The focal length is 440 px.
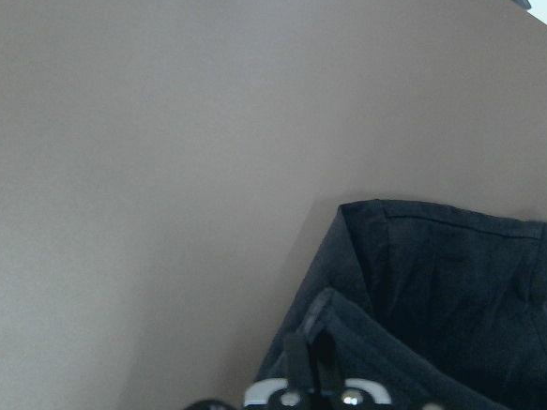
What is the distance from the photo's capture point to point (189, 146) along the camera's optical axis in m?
0.27

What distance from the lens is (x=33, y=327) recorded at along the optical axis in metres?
0.21

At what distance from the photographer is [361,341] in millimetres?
191

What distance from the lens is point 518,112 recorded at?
1.142 ft

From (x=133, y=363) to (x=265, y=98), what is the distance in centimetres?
17.9

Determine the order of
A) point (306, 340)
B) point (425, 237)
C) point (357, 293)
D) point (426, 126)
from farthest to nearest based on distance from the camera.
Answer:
point (426, 126)
point (425, 237)
point (357, 293)
point (306, 340)

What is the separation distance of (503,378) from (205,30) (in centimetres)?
29.9

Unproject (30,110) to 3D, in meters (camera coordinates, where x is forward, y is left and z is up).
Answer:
(0.245, 0.136, 0.053)

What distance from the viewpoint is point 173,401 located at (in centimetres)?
22.1

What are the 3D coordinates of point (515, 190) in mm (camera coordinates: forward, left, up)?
(330, -184, 11)

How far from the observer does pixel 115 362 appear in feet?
0.72

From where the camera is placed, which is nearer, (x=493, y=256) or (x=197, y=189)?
(x=197, y=189)

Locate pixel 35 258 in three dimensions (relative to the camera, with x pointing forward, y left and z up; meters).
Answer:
(0.223, 0.121, -0.027)

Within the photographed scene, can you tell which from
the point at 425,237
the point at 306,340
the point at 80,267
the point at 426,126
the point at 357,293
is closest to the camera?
the point at 306,340

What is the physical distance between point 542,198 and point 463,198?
0.242ft

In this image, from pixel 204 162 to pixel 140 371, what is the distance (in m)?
0.12

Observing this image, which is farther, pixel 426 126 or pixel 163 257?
pixel 426 126

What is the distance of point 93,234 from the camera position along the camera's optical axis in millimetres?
236

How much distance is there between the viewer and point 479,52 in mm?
349

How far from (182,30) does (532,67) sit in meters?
0.28

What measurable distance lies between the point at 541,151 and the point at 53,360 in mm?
367

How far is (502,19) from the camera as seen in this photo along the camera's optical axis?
36.0 cm
